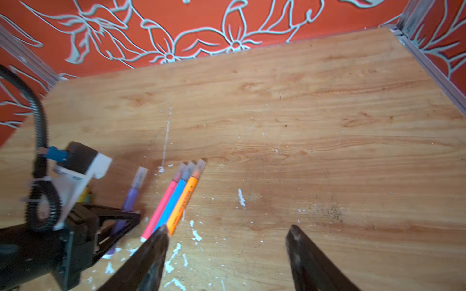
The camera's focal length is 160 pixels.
<question>In the camera's view, would moving the gripper a little to the left bring it sideways nearer to the pink pen at pixel (x=153, y=222)?</question>
<answer>yes</answer>
<question>If the right half of the photo were blacked out, could you still see the pink pen at pixel (x=153, y=222)?</question>
<answer>yes</answer>
